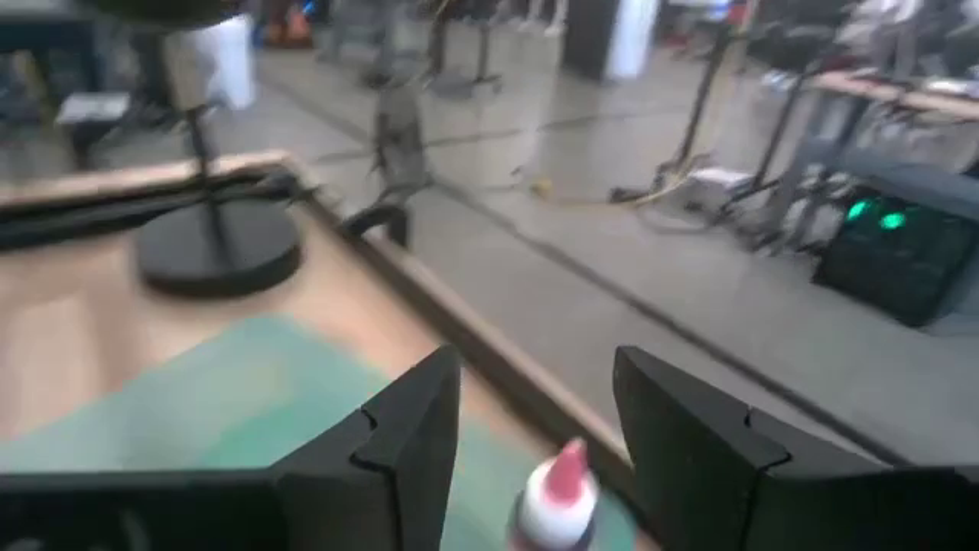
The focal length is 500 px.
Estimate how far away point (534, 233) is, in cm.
247.6
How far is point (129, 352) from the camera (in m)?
0.368
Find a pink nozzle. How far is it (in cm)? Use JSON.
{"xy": [566, 475], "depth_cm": 18.5}
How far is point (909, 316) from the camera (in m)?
2.073
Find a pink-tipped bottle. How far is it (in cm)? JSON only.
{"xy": [552, 521], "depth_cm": 18.5}
